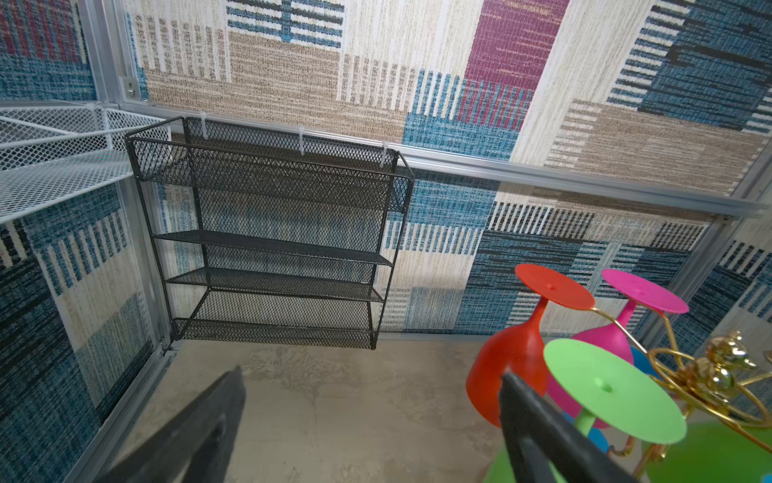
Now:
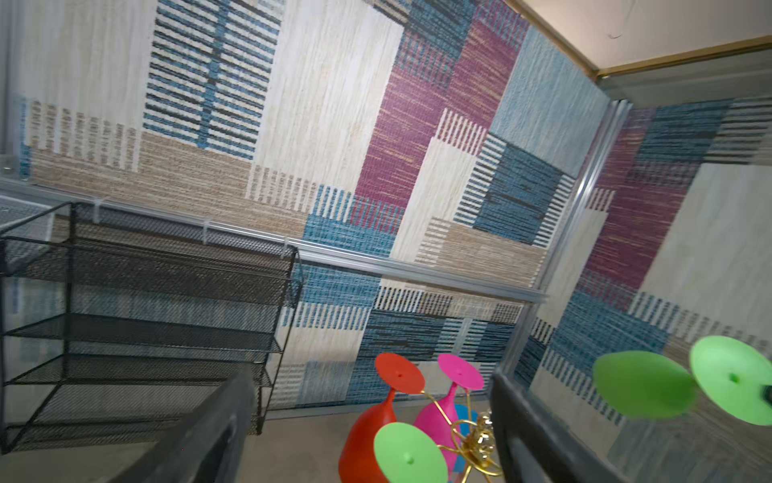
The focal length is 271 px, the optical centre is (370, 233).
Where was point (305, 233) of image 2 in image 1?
[404, 138]
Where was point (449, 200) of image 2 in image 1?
[604, 69]
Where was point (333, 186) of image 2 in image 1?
[436, 70]
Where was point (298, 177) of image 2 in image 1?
[393, 64]
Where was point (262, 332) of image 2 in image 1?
[366, 251]
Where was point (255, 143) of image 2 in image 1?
[341, 23]
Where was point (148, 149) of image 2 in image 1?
[237, 53]
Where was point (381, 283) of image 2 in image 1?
[497, 197]
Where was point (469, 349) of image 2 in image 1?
hidden
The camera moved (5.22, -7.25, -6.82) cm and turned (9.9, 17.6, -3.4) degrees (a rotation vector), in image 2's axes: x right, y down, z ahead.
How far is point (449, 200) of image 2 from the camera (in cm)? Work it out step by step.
Match in image 1: (604, 69)
Lens distortion: small, but non-square pixels can throw off triangulation
Depth ~ 66.1 cm
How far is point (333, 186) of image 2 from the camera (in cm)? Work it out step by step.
Match in image 1: (436, 70)
Lens distortion: small, but non-square pixels can throw off triangulation
Depth ~ 54.8 cm
